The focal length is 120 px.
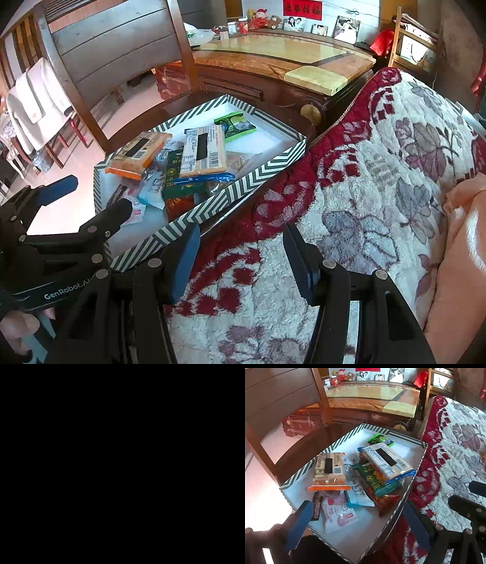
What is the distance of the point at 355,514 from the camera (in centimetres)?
19.7

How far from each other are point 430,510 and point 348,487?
18.4 cm

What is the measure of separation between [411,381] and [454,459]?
177.7 centimetres

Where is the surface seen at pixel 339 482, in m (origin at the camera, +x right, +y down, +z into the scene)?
(-0.042, 0.026, 0.189)

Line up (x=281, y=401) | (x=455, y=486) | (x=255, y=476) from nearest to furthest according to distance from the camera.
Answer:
1. (x=455, y=486)
2. (x=281, y=401)
3. (x=255, y=476)

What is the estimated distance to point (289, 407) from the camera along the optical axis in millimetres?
309

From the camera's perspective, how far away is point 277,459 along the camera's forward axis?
1.01 meters

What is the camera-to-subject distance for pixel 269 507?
2.256 ft

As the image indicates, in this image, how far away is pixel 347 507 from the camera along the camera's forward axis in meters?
0.20

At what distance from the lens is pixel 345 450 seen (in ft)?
1.10

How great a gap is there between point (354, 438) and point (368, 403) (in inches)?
14.12

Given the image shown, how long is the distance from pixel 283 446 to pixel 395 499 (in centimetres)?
142.3

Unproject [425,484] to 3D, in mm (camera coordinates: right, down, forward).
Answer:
(147, 43, 262)

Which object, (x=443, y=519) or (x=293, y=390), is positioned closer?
(x=443, y=519)

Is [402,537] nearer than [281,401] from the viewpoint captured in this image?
Yes

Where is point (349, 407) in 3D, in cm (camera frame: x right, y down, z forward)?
(-8.9, -34.0, 63.7)

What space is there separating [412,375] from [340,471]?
6.522ft

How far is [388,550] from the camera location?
17.3cm

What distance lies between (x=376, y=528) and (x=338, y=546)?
7.3cm

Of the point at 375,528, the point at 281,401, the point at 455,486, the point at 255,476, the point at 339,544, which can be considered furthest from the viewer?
the point at 255,476

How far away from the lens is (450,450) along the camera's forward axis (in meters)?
0.35

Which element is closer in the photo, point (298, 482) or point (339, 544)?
point (339, 544)

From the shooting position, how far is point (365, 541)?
172 mm
